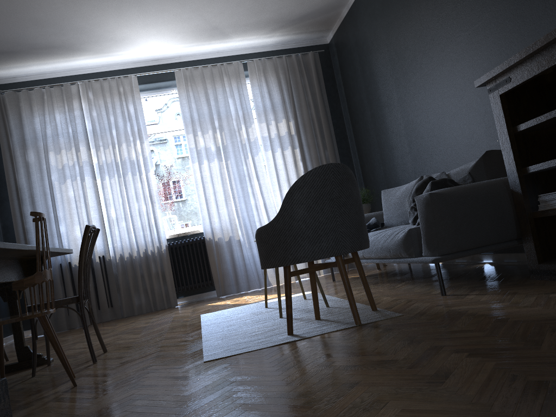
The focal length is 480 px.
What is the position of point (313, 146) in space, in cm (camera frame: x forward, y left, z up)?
(596, -44, 87)

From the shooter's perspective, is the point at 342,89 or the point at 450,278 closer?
the point at 450,278

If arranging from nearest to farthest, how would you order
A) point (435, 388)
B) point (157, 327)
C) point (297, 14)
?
point (435, 388)
point (157, 327)
point (297, 14)

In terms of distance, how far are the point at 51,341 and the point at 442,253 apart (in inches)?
81.7

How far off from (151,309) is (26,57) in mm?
3089

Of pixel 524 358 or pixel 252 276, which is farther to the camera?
pixel 252 276

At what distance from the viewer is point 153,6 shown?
4731mm

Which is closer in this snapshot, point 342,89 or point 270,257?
point 270,257

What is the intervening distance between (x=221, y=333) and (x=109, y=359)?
669 millimetres

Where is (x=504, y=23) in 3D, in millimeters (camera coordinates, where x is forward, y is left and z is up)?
(3117, -1468, 1247)

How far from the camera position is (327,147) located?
5999 millimetres

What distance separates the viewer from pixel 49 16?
4531mm

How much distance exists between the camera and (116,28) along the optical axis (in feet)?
16.4

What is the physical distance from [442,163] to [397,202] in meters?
0.51

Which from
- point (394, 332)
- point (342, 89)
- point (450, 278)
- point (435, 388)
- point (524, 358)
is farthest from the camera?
point (342, 89)

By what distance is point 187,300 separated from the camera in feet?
18.8

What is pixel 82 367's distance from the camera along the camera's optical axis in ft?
8.95

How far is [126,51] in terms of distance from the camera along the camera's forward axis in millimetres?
5569

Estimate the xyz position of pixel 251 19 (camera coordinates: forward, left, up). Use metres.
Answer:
(5.40, 0.30, 2.20)

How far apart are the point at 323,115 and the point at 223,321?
11.2ft

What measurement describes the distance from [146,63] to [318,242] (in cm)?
447

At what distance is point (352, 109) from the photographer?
19.6 ft

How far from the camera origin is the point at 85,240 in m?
2.88
